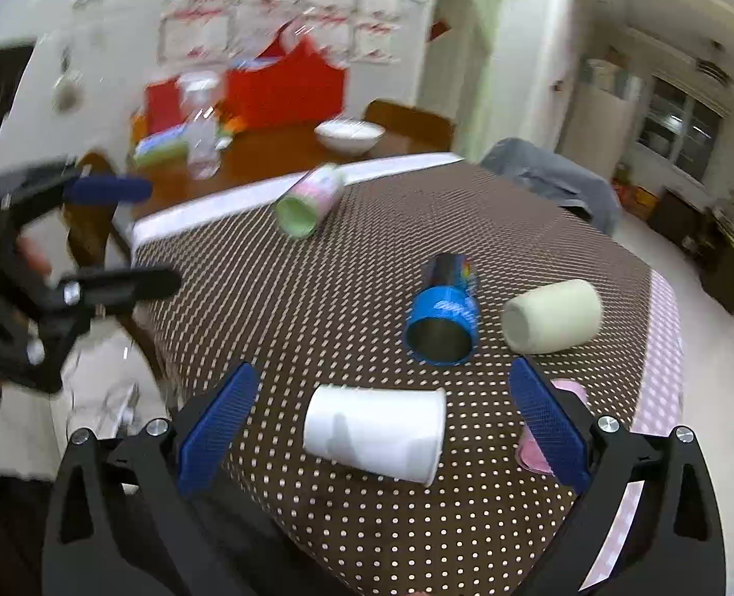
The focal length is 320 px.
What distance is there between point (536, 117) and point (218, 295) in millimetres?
2498

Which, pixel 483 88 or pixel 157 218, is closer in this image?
pixel 157 218

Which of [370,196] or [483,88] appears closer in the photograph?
[370,196]

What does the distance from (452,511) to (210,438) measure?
0.20m

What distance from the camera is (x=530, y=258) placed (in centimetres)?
46.1

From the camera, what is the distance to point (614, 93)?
2.08 m

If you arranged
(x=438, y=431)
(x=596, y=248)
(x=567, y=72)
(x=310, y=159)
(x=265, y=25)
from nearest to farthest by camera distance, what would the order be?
1. (x=438, y=431)
2. (x=596, y=248)
3. (x=310, y=159)
4. (x=265, y=25)
5. (x=567, y=72)

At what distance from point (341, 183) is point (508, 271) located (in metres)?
0.29

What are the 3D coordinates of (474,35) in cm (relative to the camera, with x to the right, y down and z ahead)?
(77.6, -193.0, 163.7)

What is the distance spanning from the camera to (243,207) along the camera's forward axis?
471 mm

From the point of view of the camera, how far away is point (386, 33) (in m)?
1.09

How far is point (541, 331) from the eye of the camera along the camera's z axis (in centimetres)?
27.4

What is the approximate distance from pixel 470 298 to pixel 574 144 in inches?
149.85

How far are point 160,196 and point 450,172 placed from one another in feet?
2.13

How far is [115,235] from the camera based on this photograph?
2.023 feet

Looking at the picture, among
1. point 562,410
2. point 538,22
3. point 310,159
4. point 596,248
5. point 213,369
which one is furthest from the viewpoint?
point 538,22

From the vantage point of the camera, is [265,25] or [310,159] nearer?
[310,159]

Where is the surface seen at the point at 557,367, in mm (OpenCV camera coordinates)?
(209, 81, 300)

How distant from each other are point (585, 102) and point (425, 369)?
3872 mm

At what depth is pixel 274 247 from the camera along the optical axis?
1.321 feet

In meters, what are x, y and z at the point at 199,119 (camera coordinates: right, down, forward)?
(-0.342, -0.346, 0.495)

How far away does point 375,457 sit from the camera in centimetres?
18.2

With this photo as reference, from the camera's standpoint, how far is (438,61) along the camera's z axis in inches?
74.21
